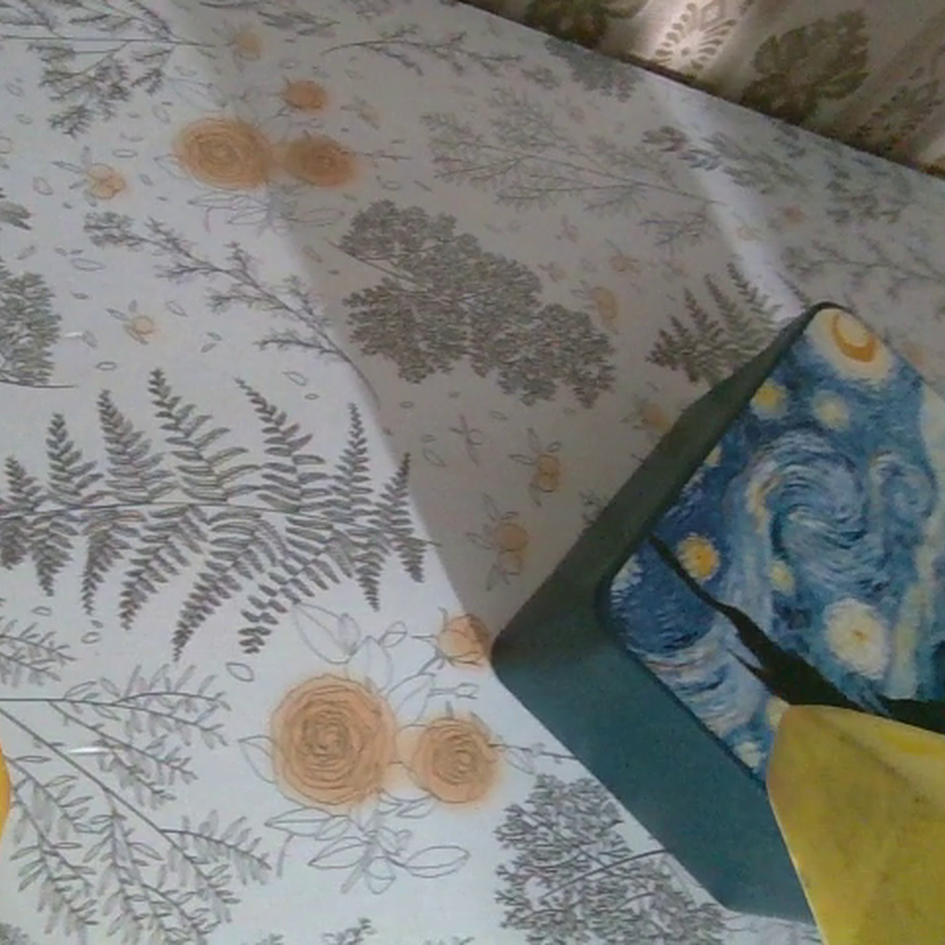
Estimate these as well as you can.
<question>Is the blue starry tin at column 808, row 522 left or right of the gripper, and by how much (inches)?</question>
<answer>5.2 to the right</answer>
<question>Find the distance between the blue starry tin at column 808, row 522 and the camera. Give it in inches. Digits only.</question>
<answer>9.1</answer>
